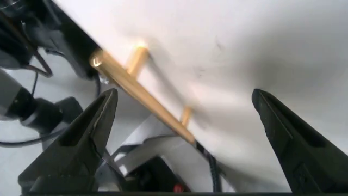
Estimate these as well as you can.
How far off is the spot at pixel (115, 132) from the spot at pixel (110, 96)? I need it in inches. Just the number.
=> 36.1
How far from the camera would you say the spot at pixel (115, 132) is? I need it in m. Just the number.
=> 0.968
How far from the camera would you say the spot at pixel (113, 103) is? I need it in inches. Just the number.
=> 4.5
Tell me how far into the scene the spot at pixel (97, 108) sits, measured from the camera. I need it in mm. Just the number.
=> 101
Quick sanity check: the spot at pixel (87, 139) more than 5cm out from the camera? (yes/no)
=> Yes
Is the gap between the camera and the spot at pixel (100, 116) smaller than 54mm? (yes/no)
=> No
